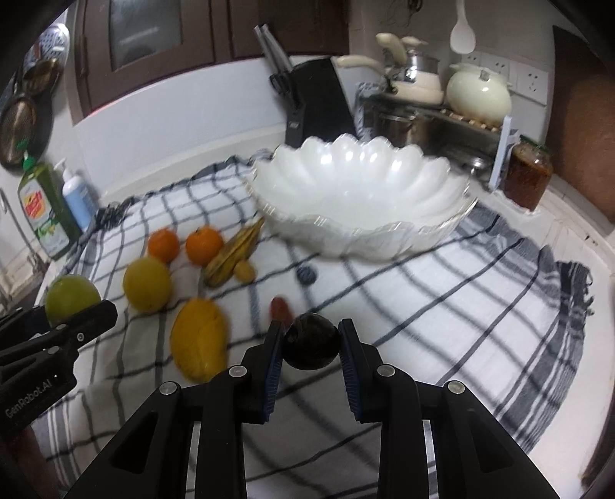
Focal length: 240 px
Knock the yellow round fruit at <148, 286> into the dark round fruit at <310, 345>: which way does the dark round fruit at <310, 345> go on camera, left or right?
right
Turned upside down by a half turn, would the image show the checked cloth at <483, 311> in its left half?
yes
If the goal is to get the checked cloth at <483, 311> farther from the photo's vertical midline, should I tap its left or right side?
left
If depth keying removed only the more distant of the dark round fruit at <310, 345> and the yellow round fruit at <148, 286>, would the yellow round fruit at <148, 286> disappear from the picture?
yes
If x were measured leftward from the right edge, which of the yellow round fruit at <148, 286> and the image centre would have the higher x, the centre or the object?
the object
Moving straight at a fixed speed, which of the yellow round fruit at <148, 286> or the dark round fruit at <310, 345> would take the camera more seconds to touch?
the yellow round fruit
